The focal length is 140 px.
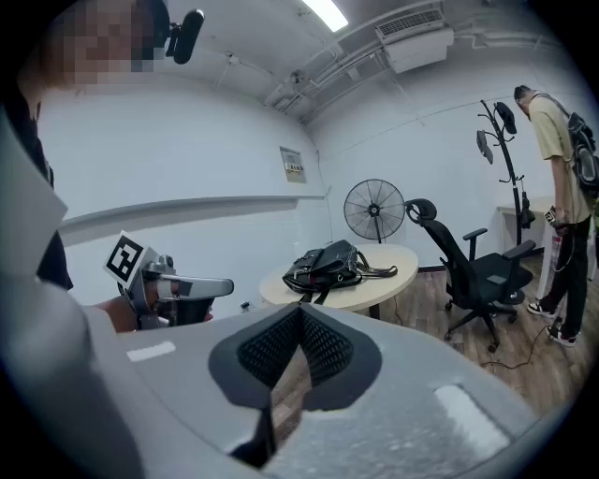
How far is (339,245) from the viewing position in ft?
2.205

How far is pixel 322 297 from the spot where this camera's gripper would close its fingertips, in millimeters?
460

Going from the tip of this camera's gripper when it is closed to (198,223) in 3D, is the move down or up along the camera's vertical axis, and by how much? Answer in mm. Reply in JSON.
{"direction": "up", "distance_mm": 162}

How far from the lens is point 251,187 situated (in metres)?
1.348

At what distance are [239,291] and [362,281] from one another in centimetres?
113.6

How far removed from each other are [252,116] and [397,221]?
2.242 meters

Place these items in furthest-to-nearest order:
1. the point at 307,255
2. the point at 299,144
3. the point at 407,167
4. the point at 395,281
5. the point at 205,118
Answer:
the point at 299,144 → the point at 407,167 → the point at 205,118 → the point at 307,255 → the point at 395,281

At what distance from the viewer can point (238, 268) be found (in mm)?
1268

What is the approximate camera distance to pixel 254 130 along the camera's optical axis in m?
1.452

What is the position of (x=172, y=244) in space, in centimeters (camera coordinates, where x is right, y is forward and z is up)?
(-101.0, 89.0, -7.0)

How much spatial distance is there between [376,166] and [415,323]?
6.327ft

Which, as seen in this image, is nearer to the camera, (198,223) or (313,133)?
(198,223)

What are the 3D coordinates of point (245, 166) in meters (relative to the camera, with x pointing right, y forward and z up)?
(-0.572, 1.329, 0.725)

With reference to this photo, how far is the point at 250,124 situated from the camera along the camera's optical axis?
1.419 meters

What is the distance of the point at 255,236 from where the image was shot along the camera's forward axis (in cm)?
146.0

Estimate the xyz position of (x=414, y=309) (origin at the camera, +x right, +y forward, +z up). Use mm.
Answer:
(1115, 1079, -724)

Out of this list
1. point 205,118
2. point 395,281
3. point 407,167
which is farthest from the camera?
point 407,167

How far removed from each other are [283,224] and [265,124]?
1.396 m

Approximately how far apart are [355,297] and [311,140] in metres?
2.698

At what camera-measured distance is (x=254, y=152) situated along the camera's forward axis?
142.0cm

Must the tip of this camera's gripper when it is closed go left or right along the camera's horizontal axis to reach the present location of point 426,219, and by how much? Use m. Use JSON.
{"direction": "right", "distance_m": 0.747}

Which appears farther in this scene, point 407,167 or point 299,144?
point 299,144

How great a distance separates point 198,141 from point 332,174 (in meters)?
1.900

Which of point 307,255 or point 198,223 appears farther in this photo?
point 198,223

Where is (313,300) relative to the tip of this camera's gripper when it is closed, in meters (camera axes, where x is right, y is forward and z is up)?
(0.054, 0.406, -0.197)

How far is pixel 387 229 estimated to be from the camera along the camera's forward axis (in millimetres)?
1610

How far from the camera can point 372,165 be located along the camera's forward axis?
1.770 m
